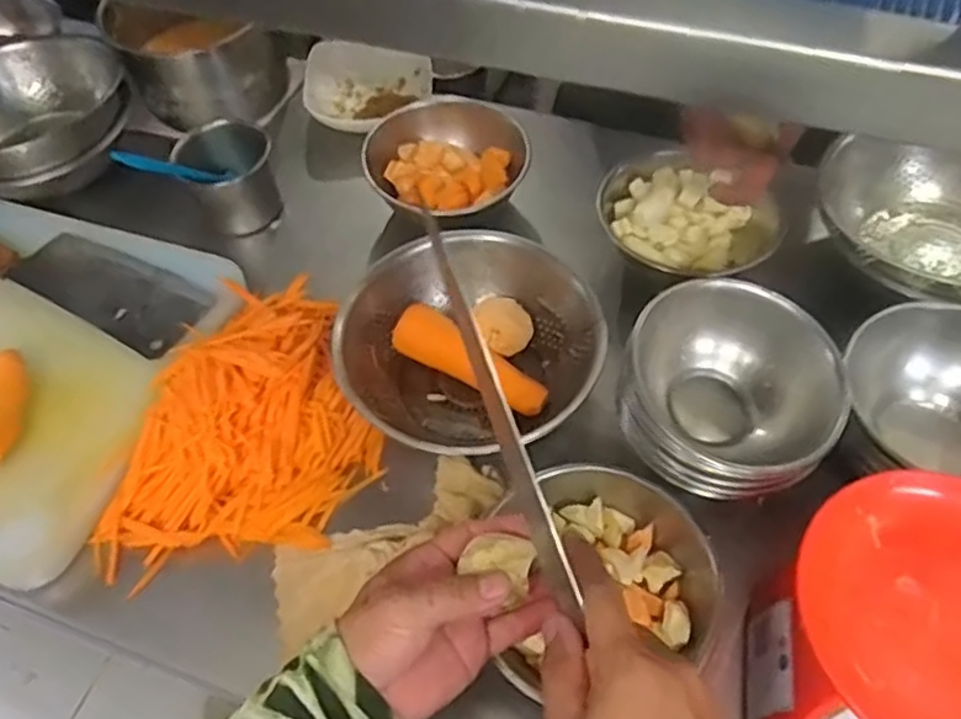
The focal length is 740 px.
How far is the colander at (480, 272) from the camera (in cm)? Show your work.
Edges: (331, 342), (608, 342)
Actual size: about 24.8 cm
Apparent size = 608 - 331 = 277 px
Depth = focal length * actual size / apparent size = 740 * 24.8 / 277 = 66.3 cm
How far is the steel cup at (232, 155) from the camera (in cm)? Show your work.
Edges: (206, 124), (257, 233)
Actual size: about 12.9 cm
Apparent size = sqrt((257 - 206)^2 + (233 - 124)^2) = 120 px
Depth = focal length * actual size / apparent size = 740 * 12.9 / 120 = 79.5 cm
